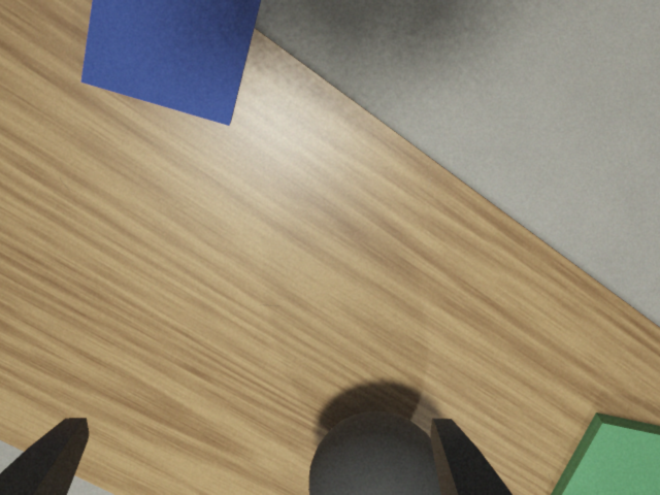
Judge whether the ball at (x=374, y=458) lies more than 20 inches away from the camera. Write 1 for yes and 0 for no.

0

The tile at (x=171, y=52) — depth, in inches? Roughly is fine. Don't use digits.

ten inches

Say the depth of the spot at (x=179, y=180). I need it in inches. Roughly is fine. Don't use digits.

eleven inches

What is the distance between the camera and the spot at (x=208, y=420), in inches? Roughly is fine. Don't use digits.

thirteen inches

